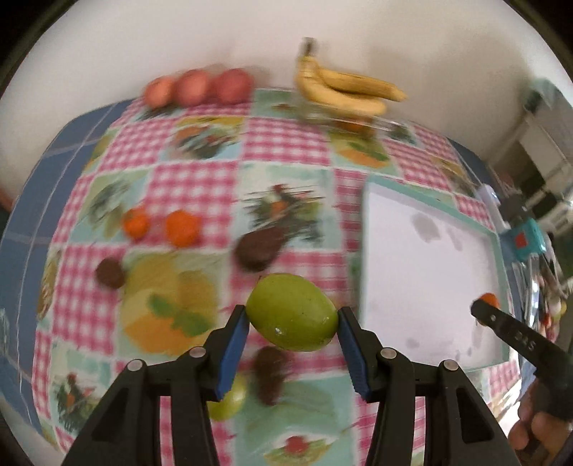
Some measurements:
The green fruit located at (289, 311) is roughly 0.047 meters across.
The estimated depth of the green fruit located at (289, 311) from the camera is 0.099 meters.
